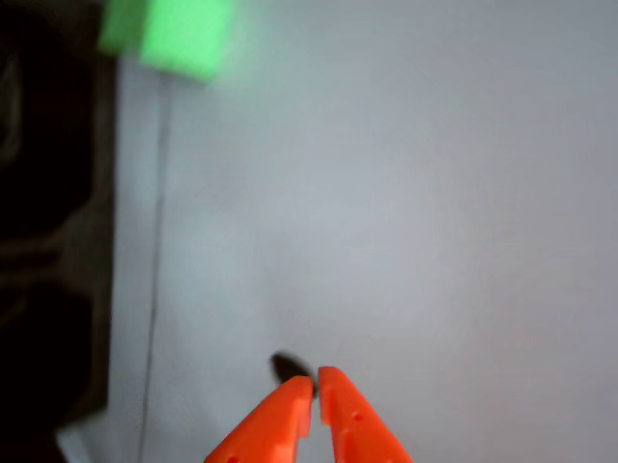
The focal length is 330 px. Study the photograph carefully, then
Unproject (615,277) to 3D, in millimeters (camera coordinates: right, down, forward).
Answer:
(81, 11, 86)

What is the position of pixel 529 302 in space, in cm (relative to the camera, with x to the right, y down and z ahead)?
(6.5, 1.9, 9.8)

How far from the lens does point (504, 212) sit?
10.0cm

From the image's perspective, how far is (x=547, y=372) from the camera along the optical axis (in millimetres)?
96

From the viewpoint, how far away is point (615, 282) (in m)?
0.09

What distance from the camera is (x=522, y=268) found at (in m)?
0.10

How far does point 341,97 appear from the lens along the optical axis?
12.5 centimetres

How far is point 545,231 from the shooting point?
94mm

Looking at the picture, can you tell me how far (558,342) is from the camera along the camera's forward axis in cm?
9.4

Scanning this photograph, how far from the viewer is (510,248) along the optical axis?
99 millimetres

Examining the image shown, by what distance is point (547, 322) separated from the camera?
96 mm

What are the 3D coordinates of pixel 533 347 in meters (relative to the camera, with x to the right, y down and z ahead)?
(0.066, 0.033, 0.098)
